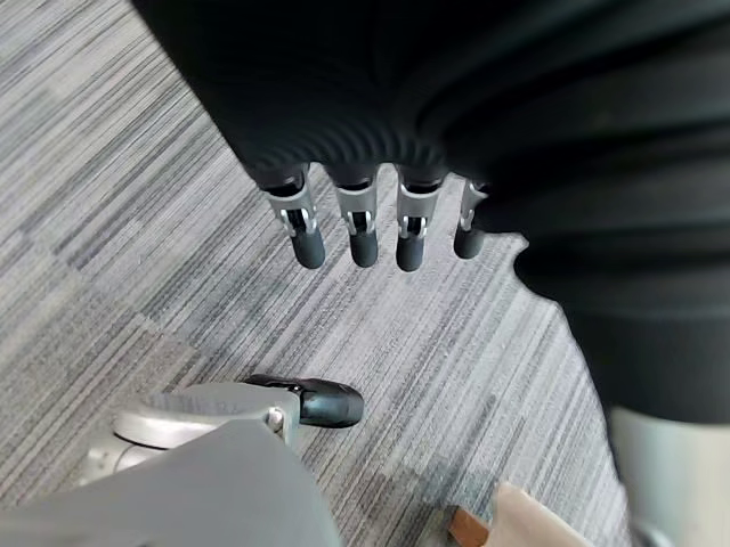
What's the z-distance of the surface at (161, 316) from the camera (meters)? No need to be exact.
0.50 meters
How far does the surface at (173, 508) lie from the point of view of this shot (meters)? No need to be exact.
0.13 meters
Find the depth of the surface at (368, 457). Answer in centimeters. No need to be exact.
53 centimeters
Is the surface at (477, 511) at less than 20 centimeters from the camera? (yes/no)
no
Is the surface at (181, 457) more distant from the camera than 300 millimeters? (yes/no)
no
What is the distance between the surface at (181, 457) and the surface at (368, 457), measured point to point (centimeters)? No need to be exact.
41 centimeters
